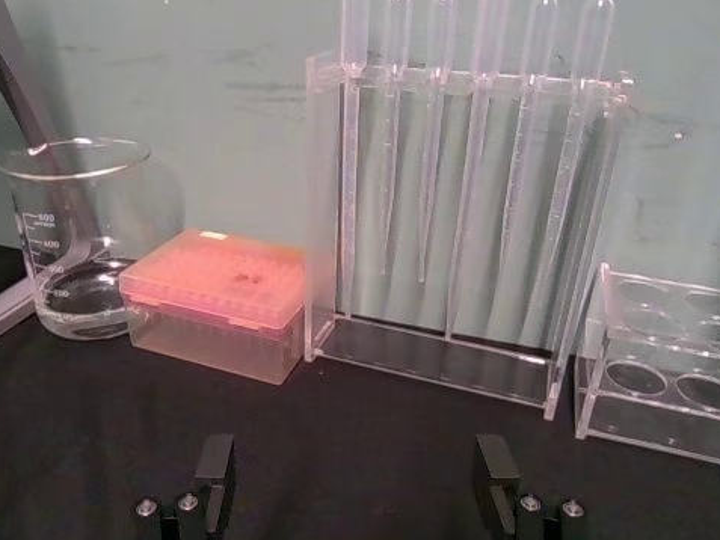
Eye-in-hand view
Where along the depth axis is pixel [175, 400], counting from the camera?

0.342m, roughly.

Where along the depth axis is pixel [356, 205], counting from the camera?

0.393m, roughly.

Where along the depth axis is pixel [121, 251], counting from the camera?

0.376m, roughly.

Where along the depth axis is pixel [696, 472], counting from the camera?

0.311m, roughly.

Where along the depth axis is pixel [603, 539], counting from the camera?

0.274m, roughly.

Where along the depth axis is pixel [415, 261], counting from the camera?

0.401m, roughly.

